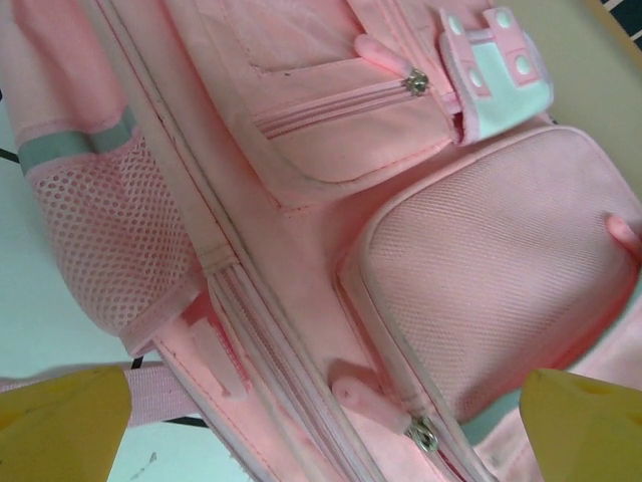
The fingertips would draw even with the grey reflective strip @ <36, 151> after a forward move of 70 millimeters.
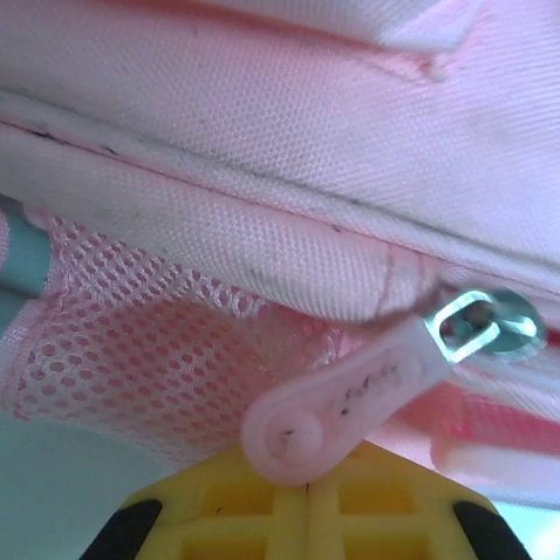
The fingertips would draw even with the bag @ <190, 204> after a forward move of 6 millimeters.
